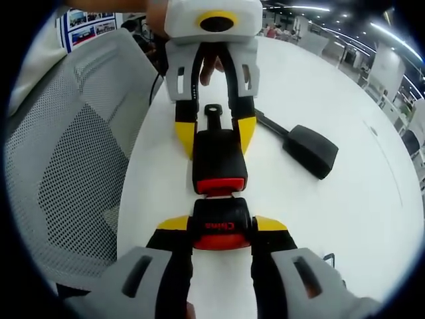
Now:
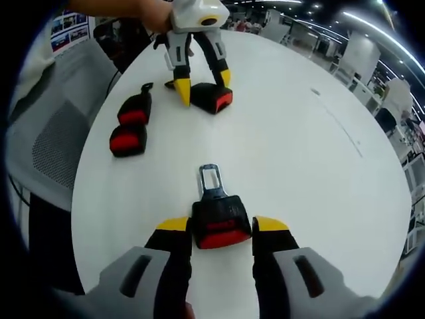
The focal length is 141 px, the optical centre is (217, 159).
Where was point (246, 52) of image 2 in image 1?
[305, 72]
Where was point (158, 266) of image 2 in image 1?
on the gripper
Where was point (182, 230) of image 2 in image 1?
on the gripper
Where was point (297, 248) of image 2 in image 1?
on the gripper
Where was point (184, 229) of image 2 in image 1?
on the gripper
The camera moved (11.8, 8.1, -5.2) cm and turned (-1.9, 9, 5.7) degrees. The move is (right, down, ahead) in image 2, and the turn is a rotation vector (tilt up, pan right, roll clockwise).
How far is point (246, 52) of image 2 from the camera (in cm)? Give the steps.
Same point in image 1: (305, 72)
Lens distortion: too large to triangulate
Depth ≈ 47.9 cm
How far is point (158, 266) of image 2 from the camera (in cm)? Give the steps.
Same point in image 1: it moves with the camera, so can't triangulate
Depth ≈ 4.7 cm
